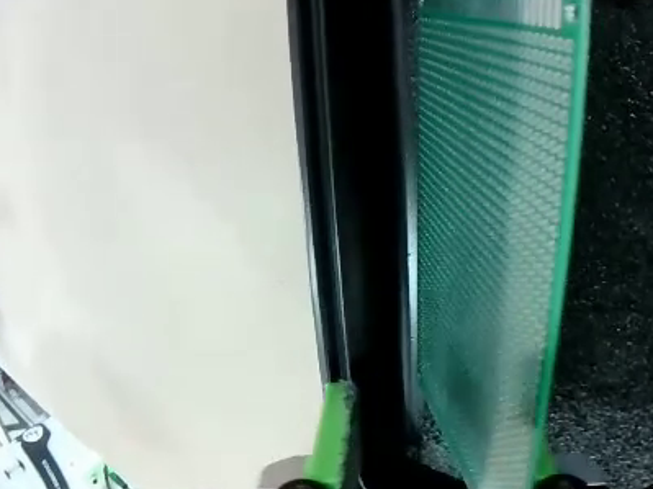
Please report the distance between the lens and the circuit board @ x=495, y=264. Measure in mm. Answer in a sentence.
In this image, the depth of the circuit board @ x=495, y=264 is roughly 118 mm.
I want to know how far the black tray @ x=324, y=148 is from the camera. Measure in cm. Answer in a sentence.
The camera sees the black tray @ x=324, y=148 at a depth of 15.6 cm.
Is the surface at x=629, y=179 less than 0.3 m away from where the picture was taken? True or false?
true
